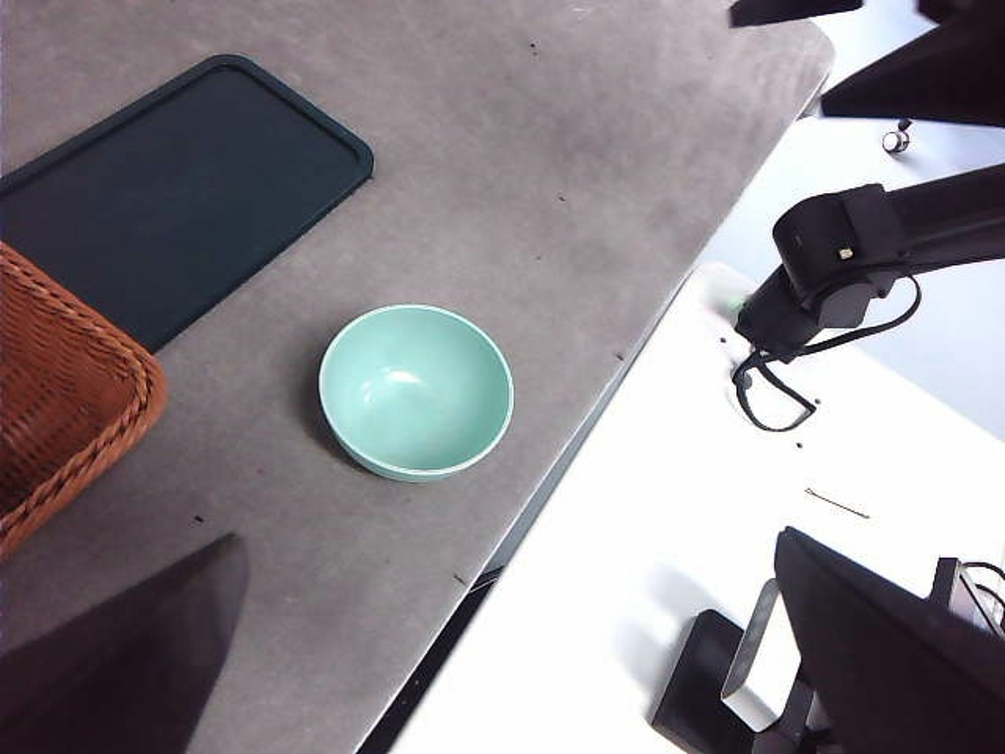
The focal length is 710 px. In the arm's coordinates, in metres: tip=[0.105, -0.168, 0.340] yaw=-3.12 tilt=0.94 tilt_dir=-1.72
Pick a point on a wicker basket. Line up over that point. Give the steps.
Wicker basket: at (82, 391)
Going straight down, the gripper lands at: (384, 746)
Offset right in the image ≈ -0.193 m
Offset up in the image ≈ 0.176 m
Image right, in the arm's axes = (cos(yaw), sin(yaw)) = (cos(-3.12), sin(-3.12)) = (-1.000, -0.022)
Image up, in the arm's axes = (-sin(yaw), cos(yaw)) = (0.022, -1.000)
Move = offset right * image right + offset up * image up = -0.193 * (-1.000, -0.022) + 0.176 * (0.022, -1.000) = (0.197, -0.172) m
New position = tip + move = (0.105, -0.168) + (0.197, -0.172) = (0.302, -0.340) m
Length of the move = sqrt(0.197^2 + (-0.172)^2) = 0.262 m
Lined up before moving (within 0.02 m)? 0.262 >= 0.02, so no
